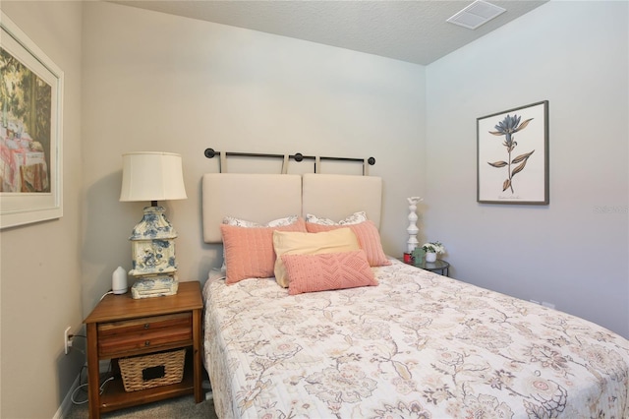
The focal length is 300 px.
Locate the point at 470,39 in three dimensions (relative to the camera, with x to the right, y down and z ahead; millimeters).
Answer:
(1364, -1485, 2592)

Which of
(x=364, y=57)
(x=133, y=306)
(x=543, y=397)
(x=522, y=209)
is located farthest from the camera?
(x=364, y=57)

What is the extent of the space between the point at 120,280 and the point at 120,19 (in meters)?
1.80

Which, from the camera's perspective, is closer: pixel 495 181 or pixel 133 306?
pixel 133 306

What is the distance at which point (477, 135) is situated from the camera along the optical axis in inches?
103

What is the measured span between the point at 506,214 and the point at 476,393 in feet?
6.41

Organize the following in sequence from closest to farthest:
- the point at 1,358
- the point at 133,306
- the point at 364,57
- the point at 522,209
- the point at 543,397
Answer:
1. the point at 543,397
2. the point at 1,358
3. the point at 133,306
4. the point at 522,209
5. the point at 364,57

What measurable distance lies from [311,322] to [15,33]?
167cm

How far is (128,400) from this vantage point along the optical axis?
65.2 inches

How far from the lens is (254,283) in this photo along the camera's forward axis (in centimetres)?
187

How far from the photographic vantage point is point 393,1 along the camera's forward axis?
2057 mm

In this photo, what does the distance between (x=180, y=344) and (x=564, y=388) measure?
1.76 meters

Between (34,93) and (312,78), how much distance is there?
6.19 ft

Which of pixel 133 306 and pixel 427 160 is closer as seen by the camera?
pixel 133 306

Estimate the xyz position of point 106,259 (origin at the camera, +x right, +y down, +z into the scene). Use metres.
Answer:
(-1.45, 0.35, 2.06)

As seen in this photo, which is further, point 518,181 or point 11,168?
point 518,181

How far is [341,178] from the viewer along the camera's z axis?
2.63 meters

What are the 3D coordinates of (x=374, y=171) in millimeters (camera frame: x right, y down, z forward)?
(598, -374, 2928)

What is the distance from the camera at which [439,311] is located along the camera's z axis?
4.75 ft

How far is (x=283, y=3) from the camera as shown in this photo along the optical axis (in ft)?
6.76

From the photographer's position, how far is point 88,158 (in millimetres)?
2010

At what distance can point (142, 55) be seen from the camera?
2125mm

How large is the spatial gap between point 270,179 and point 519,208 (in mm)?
1961
